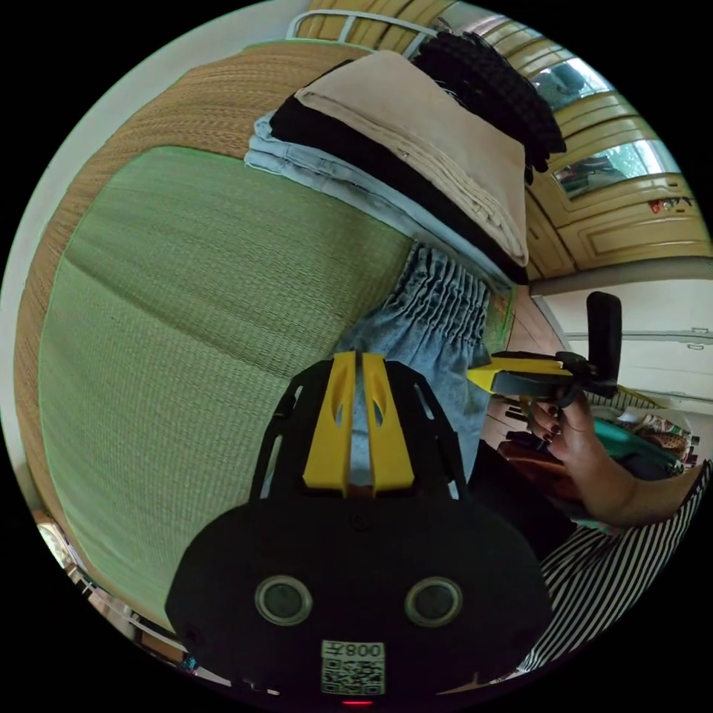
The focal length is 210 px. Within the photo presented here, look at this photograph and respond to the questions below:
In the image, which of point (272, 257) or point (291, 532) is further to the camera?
point (272, 257)

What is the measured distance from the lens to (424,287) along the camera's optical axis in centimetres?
23.9

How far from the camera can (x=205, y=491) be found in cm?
19.9

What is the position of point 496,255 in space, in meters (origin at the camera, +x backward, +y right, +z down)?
(-0.235, 0.192, -0.154)

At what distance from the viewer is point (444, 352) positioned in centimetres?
25.0

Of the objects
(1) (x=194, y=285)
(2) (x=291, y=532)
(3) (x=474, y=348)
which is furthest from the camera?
(3) (x=474, y=348)

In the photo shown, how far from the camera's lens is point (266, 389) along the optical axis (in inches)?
8.66

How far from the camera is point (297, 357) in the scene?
22.8 cm

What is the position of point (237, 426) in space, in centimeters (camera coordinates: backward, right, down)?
(-21.2, -14.2, 7.1)

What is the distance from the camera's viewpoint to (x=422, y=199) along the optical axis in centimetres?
19.6

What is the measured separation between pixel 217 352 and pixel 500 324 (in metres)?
0.41

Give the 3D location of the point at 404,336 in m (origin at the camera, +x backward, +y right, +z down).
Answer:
(-0.238, 0.051, -0.034)

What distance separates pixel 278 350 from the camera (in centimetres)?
22.1

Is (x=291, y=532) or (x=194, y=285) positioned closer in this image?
(x=291, y=532)

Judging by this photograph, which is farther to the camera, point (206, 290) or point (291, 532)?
point (206, 290)

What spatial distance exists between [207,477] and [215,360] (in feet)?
0.49

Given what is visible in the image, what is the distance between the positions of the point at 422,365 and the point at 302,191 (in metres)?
0.27

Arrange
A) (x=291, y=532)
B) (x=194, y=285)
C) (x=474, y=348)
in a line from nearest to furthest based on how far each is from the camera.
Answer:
(x=291, y=532) < (x=194, y=285) < (x=474, y=348)

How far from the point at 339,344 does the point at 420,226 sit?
19.4 centimetres

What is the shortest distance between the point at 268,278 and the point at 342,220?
0.386ft

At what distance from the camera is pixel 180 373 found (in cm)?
18.7

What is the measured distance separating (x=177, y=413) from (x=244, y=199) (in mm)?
274

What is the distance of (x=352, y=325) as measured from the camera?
0.796 feet
